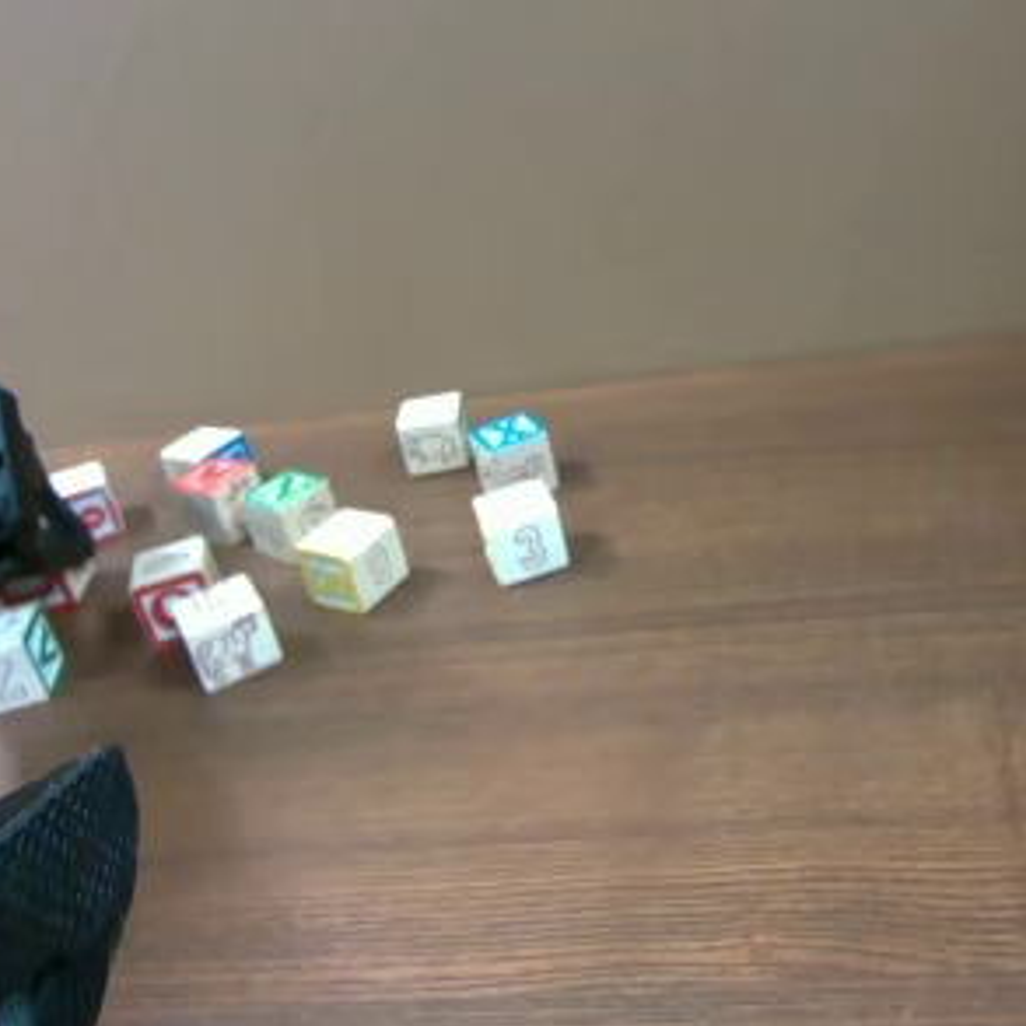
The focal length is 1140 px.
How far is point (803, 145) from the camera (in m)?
0.59
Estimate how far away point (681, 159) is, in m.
0.60
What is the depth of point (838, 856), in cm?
32.3
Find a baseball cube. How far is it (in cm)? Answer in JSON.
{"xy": [355, 548], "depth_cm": 46.2}
